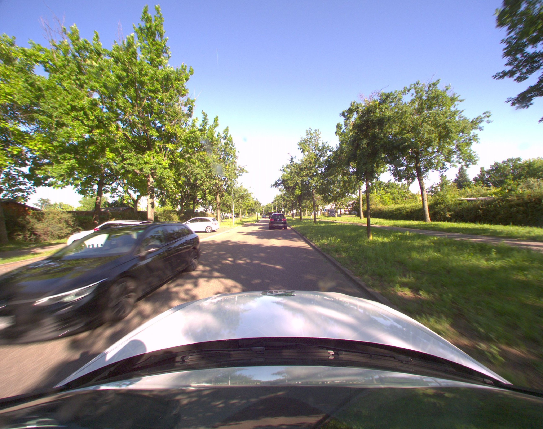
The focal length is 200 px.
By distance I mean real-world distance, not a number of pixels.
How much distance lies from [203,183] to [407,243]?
2657cm

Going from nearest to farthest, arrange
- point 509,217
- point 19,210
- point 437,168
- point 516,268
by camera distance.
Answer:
point 516,268, point 19,210, point 509,217, point 437,168

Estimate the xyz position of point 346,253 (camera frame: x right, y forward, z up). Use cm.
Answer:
(238, 678, -132)

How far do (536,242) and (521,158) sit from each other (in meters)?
82.9

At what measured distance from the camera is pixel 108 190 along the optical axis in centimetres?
2289

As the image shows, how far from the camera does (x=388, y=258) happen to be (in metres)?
5.47

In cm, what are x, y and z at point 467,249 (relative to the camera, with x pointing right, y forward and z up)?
(578, 611, -107)

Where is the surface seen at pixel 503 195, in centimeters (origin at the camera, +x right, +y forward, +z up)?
(1808, 1613, 138)

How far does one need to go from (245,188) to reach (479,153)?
38.0 m

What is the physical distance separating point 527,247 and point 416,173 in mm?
13112

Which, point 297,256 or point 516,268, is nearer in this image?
point 516,268

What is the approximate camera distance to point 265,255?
303 inches

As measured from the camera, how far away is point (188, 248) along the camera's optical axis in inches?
215

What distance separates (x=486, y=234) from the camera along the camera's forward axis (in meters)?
9.16

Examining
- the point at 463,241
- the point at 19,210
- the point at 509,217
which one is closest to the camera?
the point at 463,241

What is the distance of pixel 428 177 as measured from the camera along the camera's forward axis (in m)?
16.0

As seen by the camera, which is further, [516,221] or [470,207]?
[470,207]

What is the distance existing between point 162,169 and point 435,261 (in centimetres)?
1204

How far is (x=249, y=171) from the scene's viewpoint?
28.0 meters

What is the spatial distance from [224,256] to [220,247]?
2433 mm

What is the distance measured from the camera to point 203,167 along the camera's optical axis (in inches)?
567

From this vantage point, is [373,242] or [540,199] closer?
[373,242]

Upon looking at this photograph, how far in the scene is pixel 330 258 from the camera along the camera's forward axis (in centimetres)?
660
